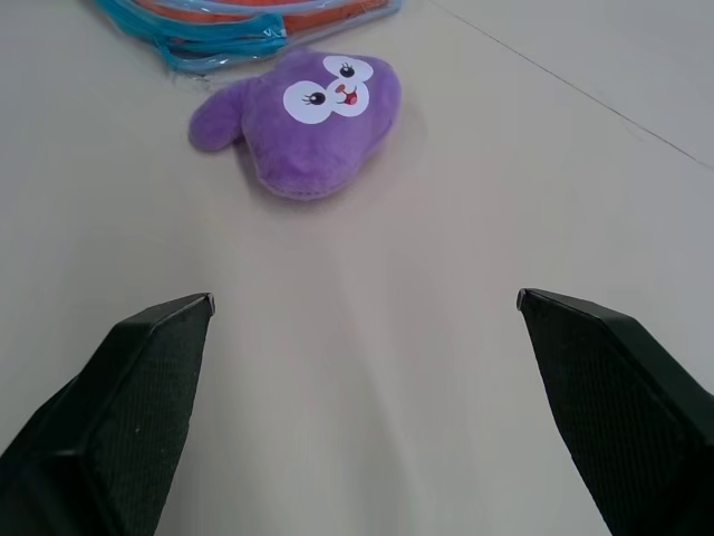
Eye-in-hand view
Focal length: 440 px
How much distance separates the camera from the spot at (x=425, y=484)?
I'd say 17.8 cm.
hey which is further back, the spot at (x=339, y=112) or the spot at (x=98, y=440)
My answer is the spot at (x=339, y=112).
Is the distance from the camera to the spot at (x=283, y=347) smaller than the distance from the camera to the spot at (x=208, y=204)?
Yes.
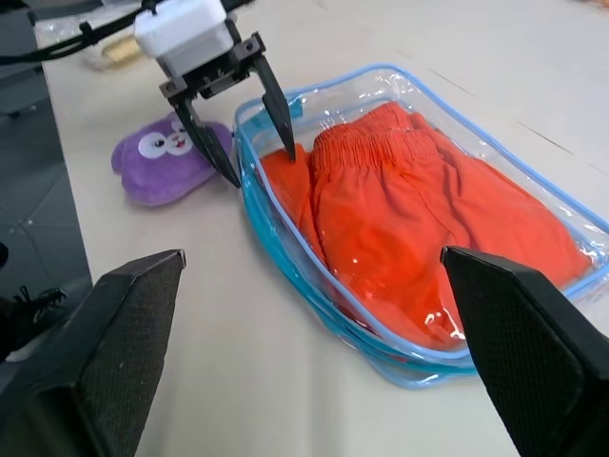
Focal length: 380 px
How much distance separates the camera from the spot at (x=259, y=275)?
I'd say 25.0 cm.
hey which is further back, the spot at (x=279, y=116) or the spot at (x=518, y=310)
My answer is the spot at (x=279, y=116).
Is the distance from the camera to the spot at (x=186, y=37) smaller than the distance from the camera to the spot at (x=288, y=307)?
Yes.
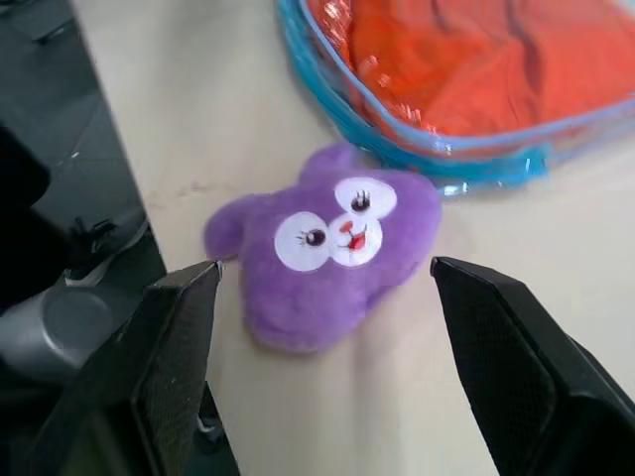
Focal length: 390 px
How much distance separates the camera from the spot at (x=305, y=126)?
I'd say 23.4 cm.
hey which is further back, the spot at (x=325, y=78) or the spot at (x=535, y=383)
My answer is the spot at (x=325, y=78).
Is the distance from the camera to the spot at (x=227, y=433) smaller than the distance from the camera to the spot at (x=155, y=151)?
Yes.
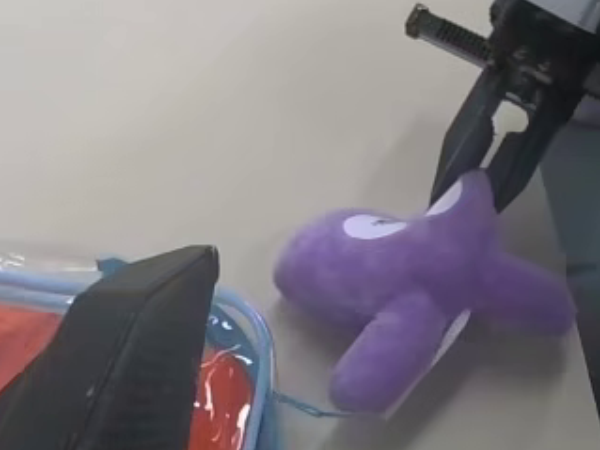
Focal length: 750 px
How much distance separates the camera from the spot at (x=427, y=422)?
I'd say 28.0 cm.
